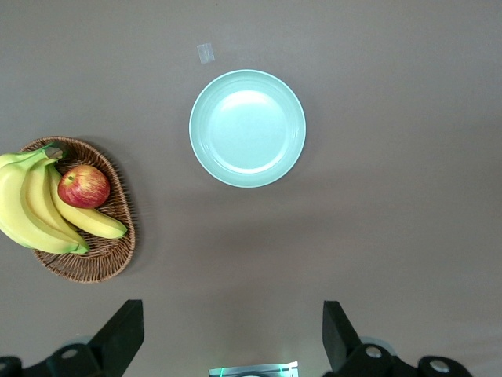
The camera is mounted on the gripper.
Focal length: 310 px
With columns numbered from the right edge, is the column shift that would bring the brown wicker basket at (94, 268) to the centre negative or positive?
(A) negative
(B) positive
(A)

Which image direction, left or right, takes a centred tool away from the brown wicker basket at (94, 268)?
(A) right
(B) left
(A)

